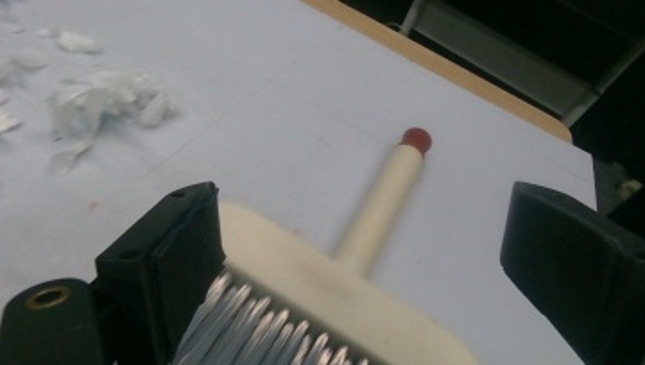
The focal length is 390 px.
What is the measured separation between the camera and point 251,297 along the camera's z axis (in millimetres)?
172

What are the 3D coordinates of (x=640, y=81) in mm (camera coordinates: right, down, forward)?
(1144, -364, 1374)

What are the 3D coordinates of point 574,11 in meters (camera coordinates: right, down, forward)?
(0.865, -0.588, 1.324)

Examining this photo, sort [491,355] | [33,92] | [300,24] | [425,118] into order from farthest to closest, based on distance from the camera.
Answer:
[300,24] > [425,118] > [33,92] > [491,355]

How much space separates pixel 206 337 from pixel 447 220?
0.170m

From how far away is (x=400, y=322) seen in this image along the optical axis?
176mm

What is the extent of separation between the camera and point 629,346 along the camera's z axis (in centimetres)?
6.5

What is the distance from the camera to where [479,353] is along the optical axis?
0.652 ft

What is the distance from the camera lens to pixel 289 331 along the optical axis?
0.165 meters

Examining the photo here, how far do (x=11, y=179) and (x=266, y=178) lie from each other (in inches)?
4.84

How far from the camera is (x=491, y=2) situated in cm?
142.4

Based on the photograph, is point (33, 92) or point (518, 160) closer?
point (33, 92)

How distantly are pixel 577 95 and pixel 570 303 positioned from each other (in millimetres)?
1725

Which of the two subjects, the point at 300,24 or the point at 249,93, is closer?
the point at 249,93

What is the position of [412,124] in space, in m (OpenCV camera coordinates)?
(0.075, -0.048, 0.324)

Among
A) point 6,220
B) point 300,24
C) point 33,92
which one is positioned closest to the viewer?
point 6,220

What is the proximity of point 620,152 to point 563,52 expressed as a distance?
49.4 centimetres

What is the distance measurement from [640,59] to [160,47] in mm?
1646

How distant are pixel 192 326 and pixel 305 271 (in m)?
0.053

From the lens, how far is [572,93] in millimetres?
1481

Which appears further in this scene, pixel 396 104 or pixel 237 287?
pixel 396 104

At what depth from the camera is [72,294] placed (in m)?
0.063

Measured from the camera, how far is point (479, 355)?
19.8cm
